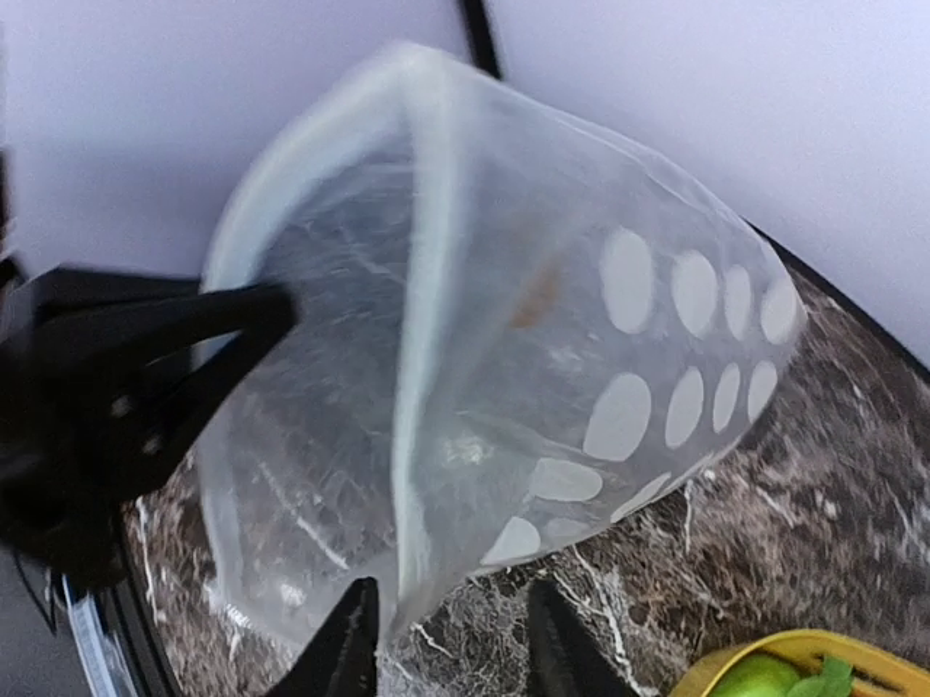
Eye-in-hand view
- Does the green apple at (760, 675) lie within pixel columns width / 2 to width?
[A] no
[B] yes
- B
- Which side of the gripper, from the camera's view, would an incorrect description put the green apple at (760, 675) on, right or left?
[A] right
[B] left
- B
